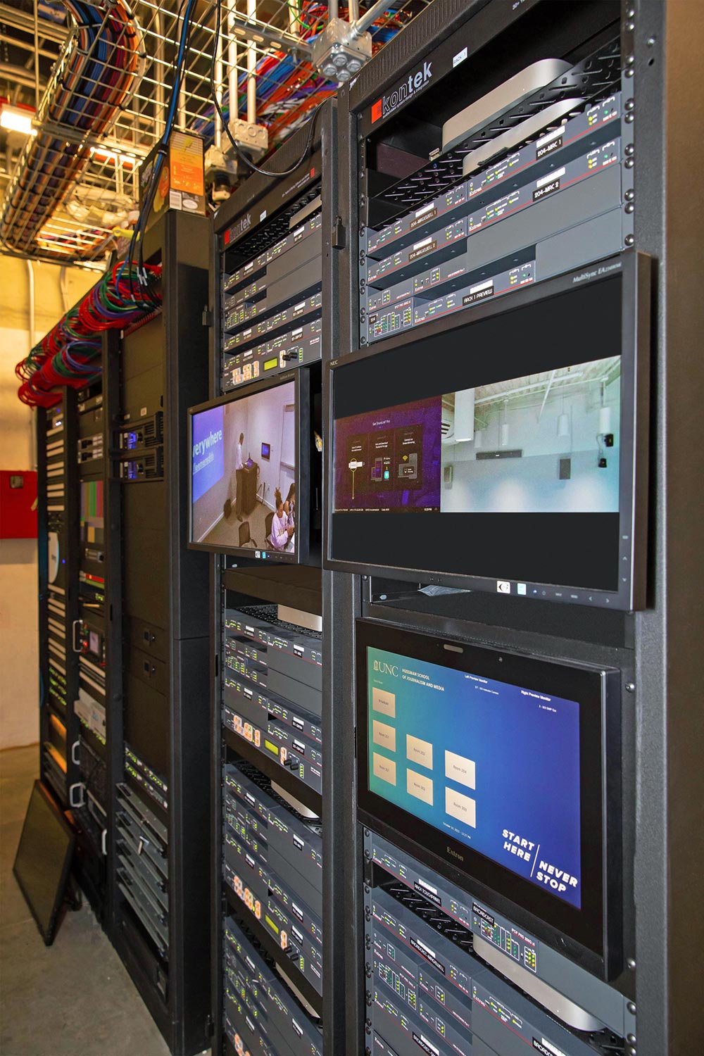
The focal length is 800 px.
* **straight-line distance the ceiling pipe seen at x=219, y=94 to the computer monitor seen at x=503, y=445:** 166.7cm
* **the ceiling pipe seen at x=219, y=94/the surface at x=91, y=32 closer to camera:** The surface at x=91, y=32
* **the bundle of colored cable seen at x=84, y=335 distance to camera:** 257.2cm
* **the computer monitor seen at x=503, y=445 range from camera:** 96.7cm
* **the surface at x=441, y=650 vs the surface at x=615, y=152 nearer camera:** The surface at x=615, y=152
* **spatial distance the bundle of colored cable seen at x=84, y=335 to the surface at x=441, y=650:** 194.0cm
